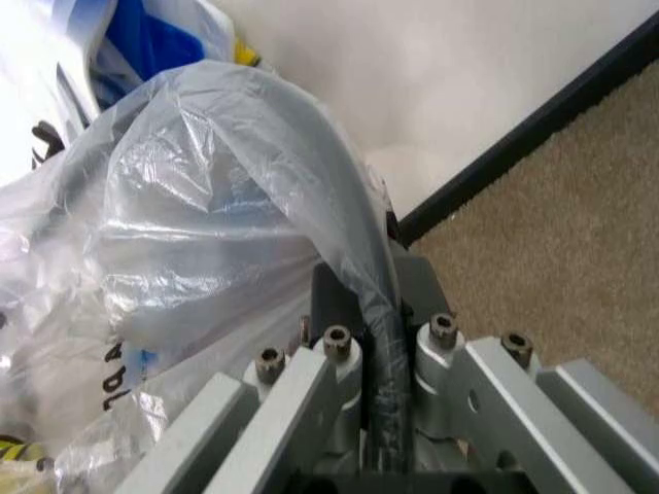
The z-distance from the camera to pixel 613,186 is 15 inches.
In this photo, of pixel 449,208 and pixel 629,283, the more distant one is pixel 449,208.
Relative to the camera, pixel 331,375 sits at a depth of 3 inches.
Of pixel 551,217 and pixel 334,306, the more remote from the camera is pixel 551,217.
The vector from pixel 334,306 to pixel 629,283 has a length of 16 inches.
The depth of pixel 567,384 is 3 inches.
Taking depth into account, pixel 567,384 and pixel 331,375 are 2 inches apart.
